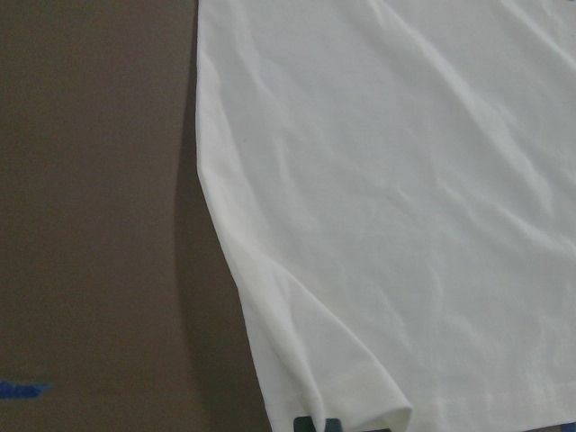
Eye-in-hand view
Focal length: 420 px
Please verify whether the lens is less than 200 mm from point (485, 134).
Answer:
no
What's the distance from my viewpoint to point (355, 148)?
Answer:
about 218 mm
Which would the camera see as farther away: point (330, 206) or point (335, 370)?
Answer:
point (330, 206)
Can you tell how much farther the camera is from point (524, 283) than from point (10, 332)?
Answer:
about 68 mm
Give me the direct distance from point (335, 370) to point (524, 283).
Answer:
about 130 mm
